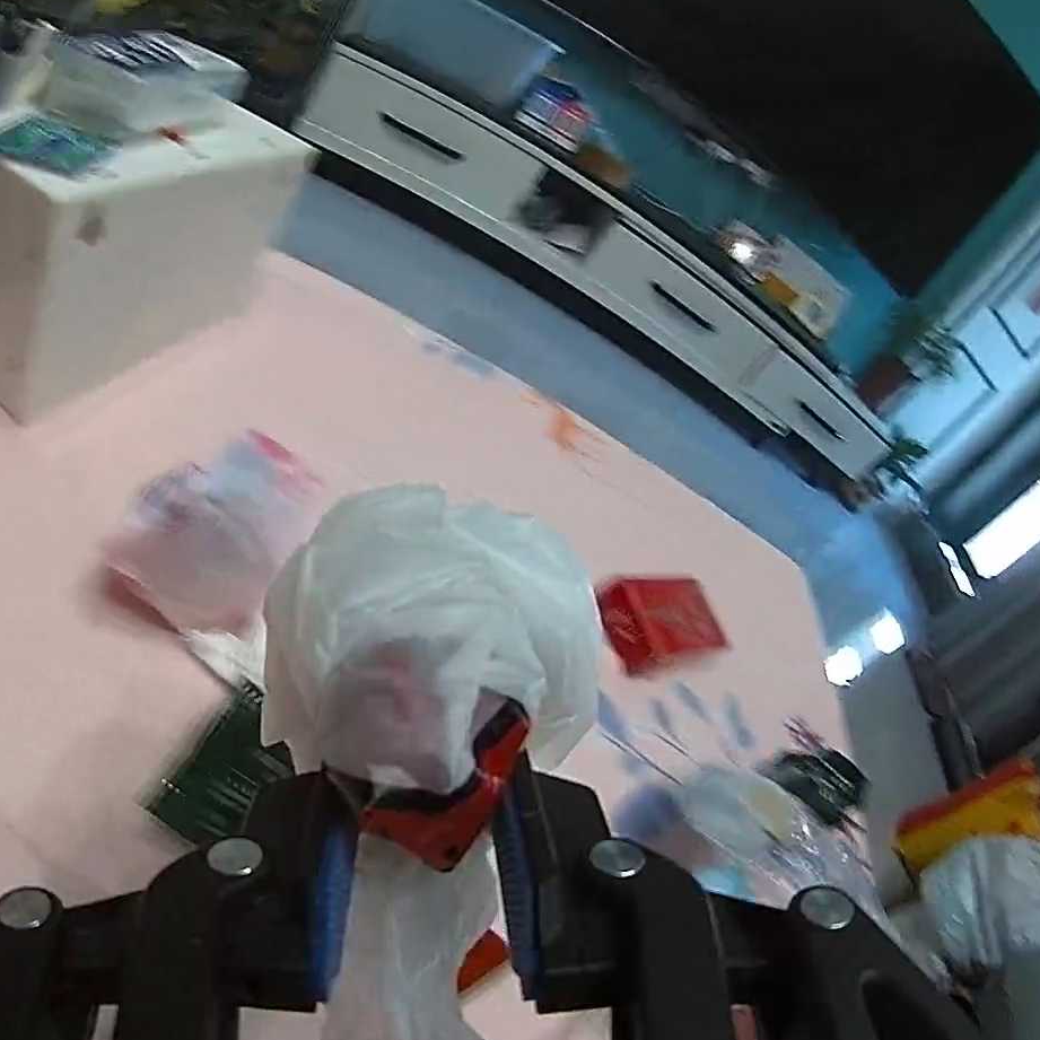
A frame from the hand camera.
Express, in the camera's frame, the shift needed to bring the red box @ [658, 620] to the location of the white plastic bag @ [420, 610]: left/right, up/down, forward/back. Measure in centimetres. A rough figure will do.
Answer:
left: 14 cm, then up: 3 cm, then back: 30 cm
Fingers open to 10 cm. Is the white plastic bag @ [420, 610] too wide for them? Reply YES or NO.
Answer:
NO
